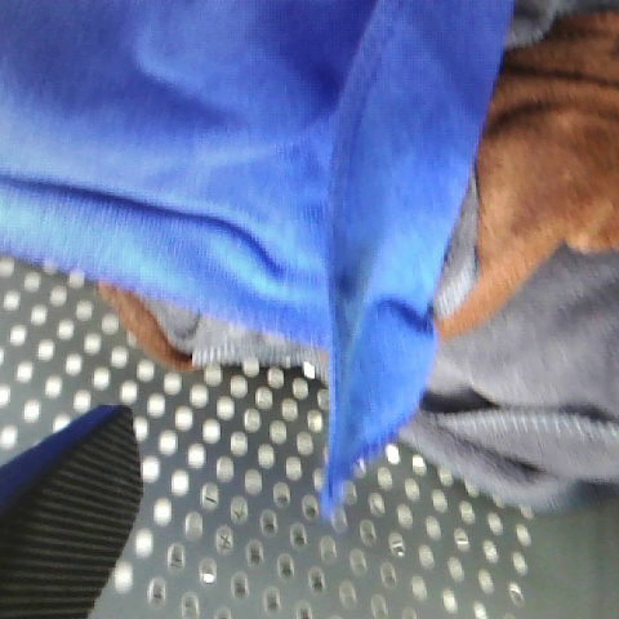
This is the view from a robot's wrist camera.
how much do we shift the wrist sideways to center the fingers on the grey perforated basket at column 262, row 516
Measured sideways from the fingers, the position of the grey perforated basket at column 262, row 516 is 4.0cm to the left.

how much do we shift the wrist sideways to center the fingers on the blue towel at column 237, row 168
Measured sideways from the fingers, the position of the blue towel at column 237, row 168 is 4.1cm to the left.

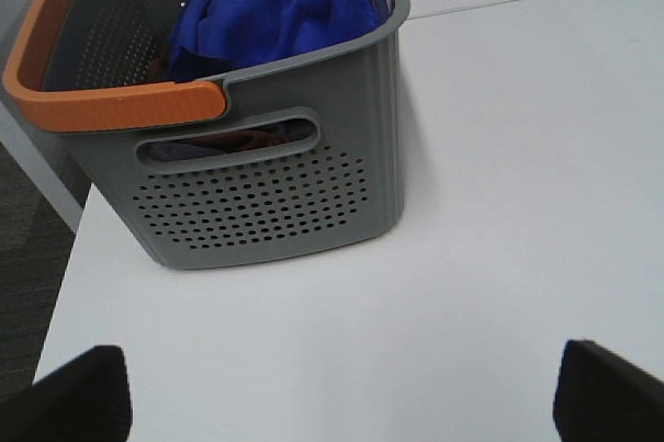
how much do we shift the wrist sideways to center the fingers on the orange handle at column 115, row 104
Measured sideways from the fingers, the position of the orange handle at column 115, row 104 is 12.8cm to the left.

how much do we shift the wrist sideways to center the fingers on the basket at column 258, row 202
Measured sideways from the fingers, the position of the basket at column 258, row 202 is 5.8cm to the left.

